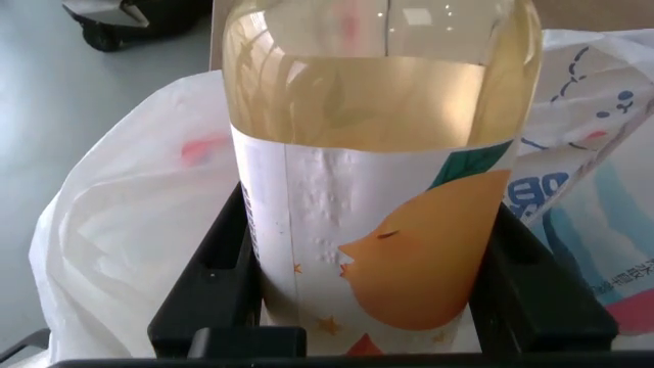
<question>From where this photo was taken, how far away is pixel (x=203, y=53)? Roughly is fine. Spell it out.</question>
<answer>One hundred twenty-eight centimetres.</answer>
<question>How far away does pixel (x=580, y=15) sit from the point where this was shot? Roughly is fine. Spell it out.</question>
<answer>Twenty-eight centimetres.</answer>
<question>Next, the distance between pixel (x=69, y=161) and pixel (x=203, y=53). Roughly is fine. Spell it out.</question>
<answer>Sixty centimetres.</answer>
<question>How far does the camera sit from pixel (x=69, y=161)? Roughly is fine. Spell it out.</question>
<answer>One hundred centimetres.</answer>
